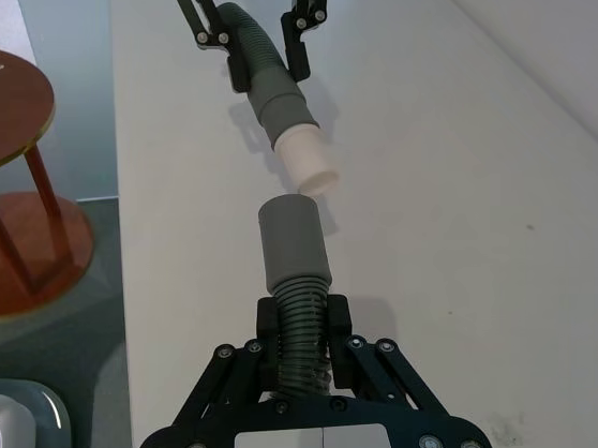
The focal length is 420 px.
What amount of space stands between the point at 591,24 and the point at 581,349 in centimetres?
40.1

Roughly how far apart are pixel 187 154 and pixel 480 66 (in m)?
0.382

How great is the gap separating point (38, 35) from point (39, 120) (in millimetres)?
250

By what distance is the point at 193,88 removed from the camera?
0.365 m

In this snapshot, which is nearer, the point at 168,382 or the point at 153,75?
the point at 168,382

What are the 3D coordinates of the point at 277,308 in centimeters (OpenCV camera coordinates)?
(-0.8, 3.2, 15.8)

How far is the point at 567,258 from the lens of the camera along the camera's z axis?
1.044 ft

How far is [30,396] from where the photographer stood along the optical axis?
758 millimetres

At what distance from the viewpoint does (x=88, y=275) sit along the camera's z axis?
3.289 feet

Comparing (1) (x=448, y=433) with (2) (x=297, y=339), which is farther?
(2) (x=297, y=339)

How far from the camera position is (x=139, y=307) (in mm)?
238

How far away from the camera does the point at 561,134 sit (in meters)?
0.430

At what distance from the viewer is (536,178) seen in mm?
380

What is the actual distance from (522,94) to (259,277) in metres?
0.393

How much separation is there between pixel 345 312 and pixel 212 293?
119mm

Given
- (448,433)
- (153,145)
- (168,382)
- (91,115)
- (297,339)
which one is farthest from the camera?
(91,115)

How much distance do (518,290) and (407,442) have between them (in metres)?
0.231

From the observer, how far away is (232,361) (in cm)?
14.1

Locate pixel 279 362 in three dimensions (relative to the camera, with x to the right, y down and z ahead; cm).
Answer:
(-0.7, 4.9, 15.0)

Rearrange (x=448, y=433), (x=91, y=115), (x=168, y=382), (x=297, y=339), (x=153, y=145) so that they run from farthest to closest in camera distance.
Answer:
(x=91, y=115), (x=153, y=145), (x=168, y=382), (x=297, y=339), (x=448, y=433)

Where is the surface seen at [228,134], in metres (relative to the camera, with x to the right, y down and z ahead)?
(-0.057, -0.072, 0.339)

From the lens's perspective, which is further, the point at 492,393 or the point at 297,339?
the point at 492,393

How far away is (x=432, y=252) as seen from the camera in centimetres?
30.8
